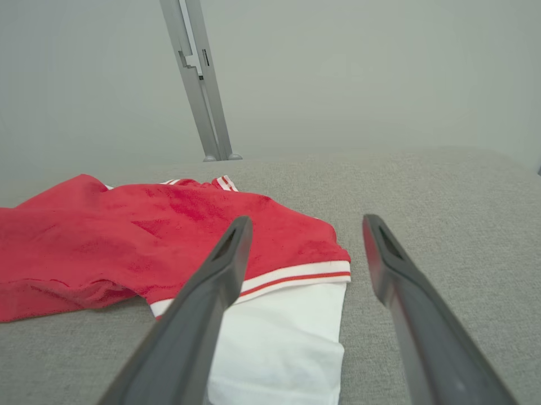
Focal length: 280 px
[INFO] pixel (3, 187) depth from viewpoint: 491 mm
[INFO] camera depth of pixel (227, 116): 732 mm
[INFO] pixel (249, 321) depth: 206 mm
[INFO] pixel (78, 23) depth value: 621 mm
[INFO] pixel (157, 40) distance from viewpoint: 635 mm
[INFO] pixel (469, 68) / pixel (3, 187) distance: 988 mm
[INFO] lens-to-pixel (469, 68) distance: 624 mm
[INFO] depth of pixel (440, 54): 612 mm
